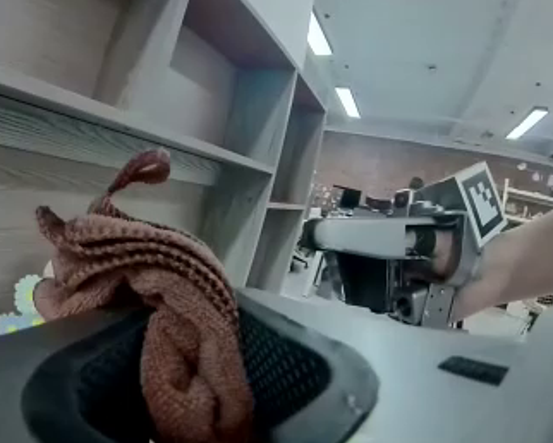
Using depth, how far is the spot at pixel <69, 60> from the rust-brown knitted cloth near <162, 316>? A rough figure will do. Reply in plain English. Measured point to point, the spot at pixel <69, 60> and the rust-brown knitted cloth near <162, 316> are 32 cm apart.
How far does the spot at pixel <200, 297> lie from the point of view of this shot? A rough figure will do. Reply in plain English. The z-distance from the camera to the spot at pixel <200, 297> is 8 cm.
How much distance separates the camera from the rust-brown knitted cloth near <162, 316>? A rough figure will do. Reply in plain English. The camera is separated from the rust-brown knitted cloth near <162, 316> by 8 cm.
